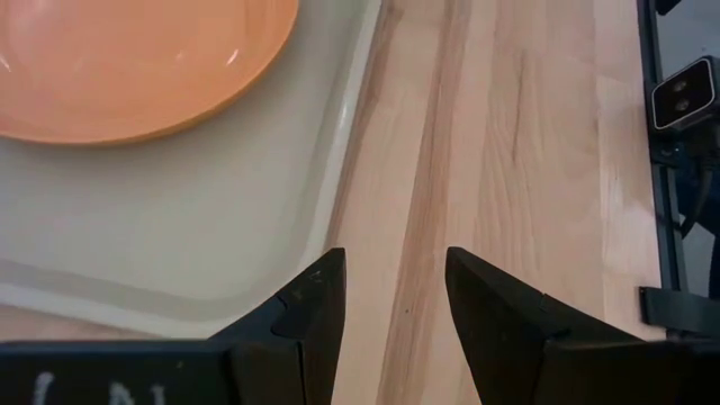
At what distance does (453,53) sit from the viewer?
0.302m

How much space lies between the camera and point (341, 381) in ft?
0.687

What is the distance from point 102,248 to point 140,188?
4.1 cm

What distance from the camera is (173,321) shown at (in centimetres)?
19.2

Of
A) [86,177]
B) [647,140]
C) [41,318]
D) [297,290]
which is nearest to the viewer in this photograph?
[297,290]

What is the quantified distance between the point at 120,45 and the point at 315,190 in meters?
0.177

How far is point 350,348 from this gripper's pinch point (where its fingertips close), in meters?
0.126

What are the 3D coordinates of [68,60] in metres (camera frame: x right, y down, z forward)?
(-0.204, -0.101, 0.248)

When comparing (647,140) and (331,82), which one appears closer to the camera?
(331,82)

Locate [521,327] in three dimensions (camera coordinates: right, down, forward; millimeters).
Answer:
(28, 22, 65)

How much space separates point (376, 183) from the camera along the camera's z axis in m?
0.253

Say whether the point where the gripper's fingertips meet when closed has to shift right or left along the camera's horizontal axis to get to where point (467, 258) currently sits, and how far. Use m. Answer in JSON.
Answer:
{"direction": "right", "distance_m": 0.018}

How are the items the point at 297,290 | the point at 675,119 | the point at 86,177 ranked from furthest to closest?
the point at 675,119, the point at 86,177, the point at 297,290

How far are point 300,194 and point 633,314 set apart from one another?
240 mm

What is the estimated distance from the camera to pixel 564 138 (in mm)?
288

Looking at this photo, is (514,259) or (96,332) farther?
(514,259)

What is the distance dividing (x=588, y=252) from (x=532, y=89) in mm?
139

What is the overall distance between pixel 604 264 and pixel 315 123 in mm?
229

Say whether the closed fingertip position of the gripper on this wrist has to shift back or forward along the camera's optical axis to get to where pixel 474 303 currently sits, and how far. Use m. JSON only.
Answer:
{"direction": "back", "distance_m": 0.025}

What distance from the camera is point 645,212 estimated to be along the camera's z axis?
274mm

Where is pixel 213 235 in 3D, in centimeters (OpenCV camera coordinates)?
(-9.3, 1.8, 22.6)

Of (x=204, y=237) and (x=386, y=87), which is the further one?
(x=386, y=87)

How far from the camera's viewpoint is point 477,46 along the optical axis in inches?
12.16

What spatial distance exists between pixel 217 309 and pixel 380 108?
6.97 inches

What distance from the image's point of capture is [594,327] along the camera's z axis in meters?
0.061

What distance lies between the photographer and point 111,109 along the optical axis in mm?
241

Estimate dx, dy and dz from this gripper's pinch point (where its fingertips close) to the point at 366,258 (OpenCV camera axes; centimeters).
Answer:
(-0.8, 1.4, 12.6)
